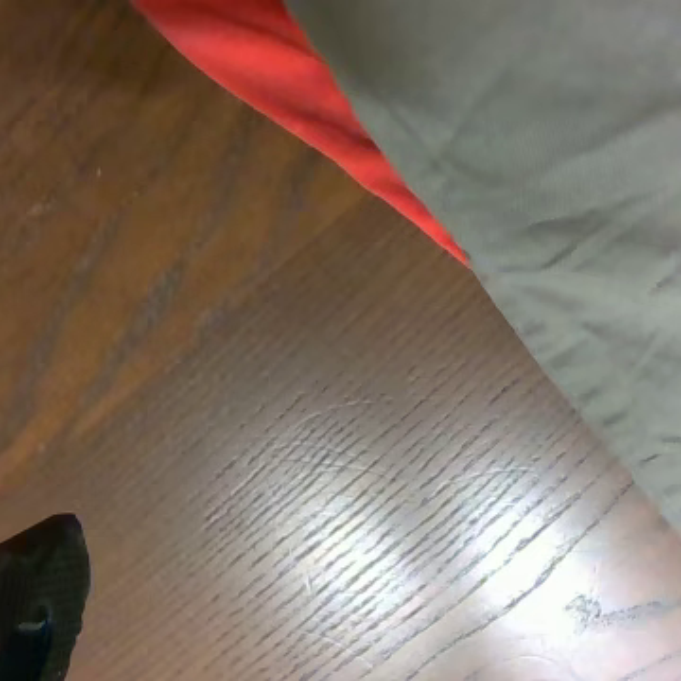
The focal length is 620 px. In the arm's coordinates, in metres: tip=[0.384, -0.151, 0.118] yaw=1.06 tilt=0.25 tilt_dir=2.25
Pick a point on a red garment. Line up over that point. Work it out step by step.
Red garment: pixel (235, 36)
Going straight down, the gripper lands at: (352, 367)
Error right in the picture ~ -0.034 m
Error up in the picture ~ 0.106 m
Picture right, in the arm's axes = (cos(yaw), sin(yaw)) = (cos(1.06), sin(1.06)) = (0.489, 0.872)
Picture up, in the arm's axes = (-sin(yaw), cos(yaw)) = (-0.872, 0.489)
Move = error right * picture right + error up * picture up = -0.034 * (0.489, 0.872) + 0.106 * (-0.872, 0.489) = (-0.109, 0.022) m
Target = tip + move = (0.384, -0.151) + (-0.109, 0.022) = (0.275, -0.129) m
Length of the move = sqrt((-0.109)**2 + 0.022**2) = 0.111 m
Lined up before the move (within 0.02 m)? 0.111 >= 0.02, so no
